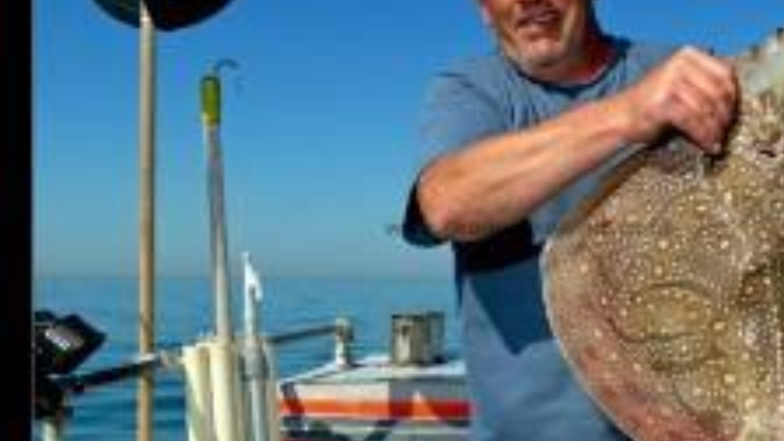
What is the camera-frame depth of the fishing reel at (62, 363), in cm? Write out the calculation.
Opposite edges: (50, 310), (47, 419)
Actual size across the line of sight ≈ 26.0 cm
Size in the image = √((50 - 47)² + (419 - 310)²) = 109 px
Focal length ≈ 1180 px
Depth = focal length × actual size / size in the image = 1180 × 26.0 / 109 = 281.5 cm
